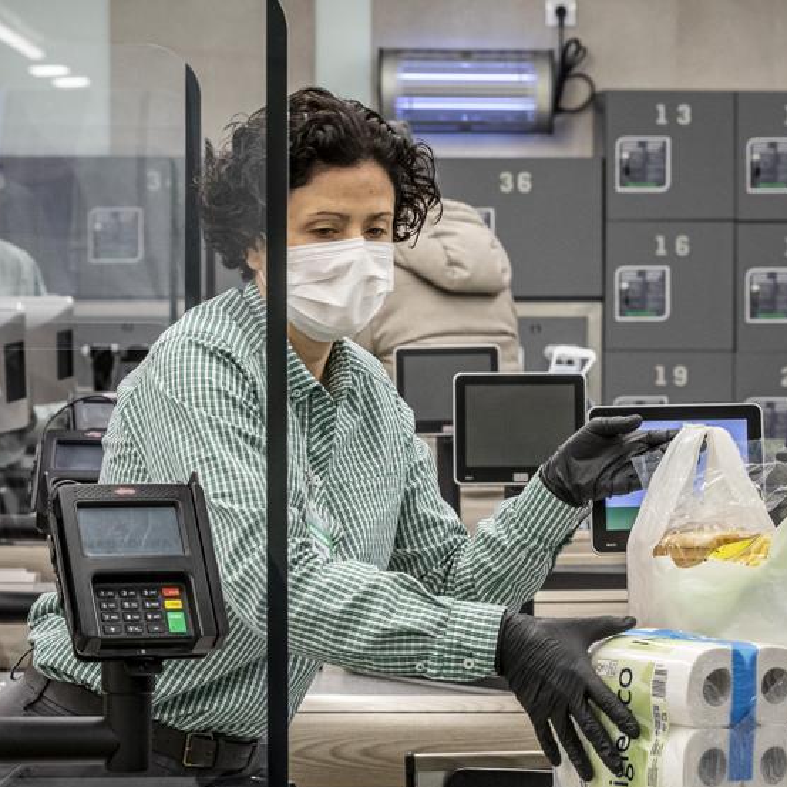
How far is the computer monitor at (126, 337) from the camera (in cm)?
380.1
